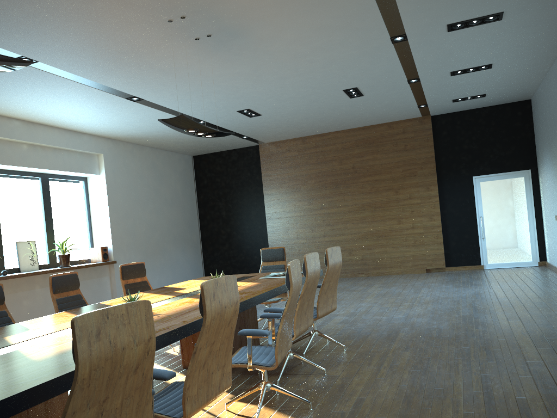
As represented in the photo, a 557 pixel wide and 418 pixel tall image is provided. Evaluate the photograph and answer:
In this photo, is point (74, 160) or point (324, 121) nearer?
point (74, 160)

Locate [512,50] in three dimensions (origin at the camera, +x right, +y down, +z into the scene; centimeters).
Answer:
(352, -272, 725)

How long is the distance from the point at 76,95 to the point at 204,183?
6.41 metres

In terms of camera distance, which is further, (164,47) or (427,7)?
(164,47)

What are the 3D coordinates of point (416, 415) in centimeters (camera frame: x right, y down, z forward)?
(95, 127, 331)

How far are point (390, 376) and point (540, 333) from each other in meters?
2.03

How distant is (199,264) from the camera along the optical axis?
13614 mm

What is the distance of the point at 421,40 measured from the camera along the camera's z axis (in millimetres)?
6464

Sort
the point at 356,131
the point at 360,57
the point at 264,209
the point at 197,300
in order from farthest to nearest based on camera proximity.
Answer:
the point at 264,209, the point at 356,131, the point at 360,57, the point at 197,300

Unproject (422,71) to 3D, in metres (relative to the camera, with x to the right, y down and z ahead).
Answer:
(2.36, -2.61, 7.88)

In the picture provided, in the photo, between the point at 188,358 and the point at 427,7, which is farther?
the point at 427,7

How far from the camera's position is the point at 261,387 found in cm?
367

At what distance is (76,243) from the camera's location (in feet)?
30.7

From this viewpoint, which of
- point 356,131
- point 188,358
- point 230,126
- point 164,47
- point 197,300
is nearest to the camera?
point 197,300

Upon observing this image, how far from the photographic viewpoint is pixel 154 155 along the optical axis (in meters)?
12.1

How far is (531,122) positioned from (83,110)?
9299mm

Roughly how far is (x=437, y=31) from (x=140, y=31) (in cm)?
371

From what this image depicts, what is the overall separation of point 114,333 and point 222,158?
11.8 metres

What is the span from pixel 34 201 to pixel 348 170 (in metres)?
7.10

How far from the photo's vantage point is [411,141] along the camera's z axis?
37.8 ft

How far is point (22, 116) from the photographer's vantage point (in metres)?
8.23

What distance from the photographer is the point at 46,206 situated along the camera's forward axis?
938 centimetres

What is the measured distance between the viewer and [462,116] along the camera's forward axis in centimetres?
1120
